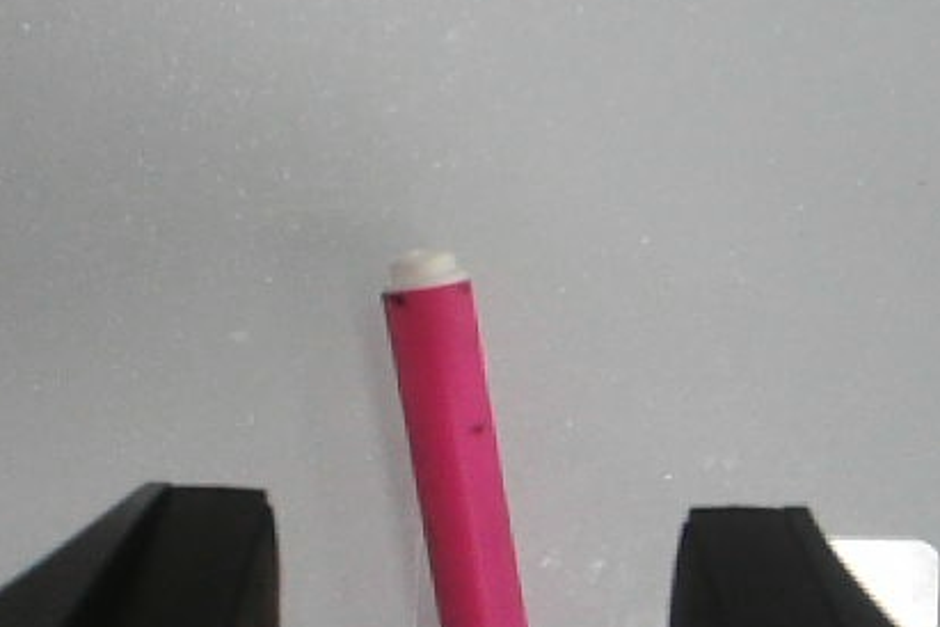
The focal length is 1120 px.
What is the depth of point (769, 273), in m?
0.208
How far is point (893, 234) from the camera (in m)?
0.210
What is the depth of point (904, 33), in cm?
20.8
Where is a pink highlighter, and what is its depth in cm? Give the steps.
Location: (428, 298)
Edges: (434, 593), (517, 579)
Span in the image = √((517 - 434)² + (593 - 579)²) = 84 px
True span ≈ 1.5 cm
Distance from the camera = focal length · true span / span in the image = 1120 · 1.5 / 84 = 20.0 cm
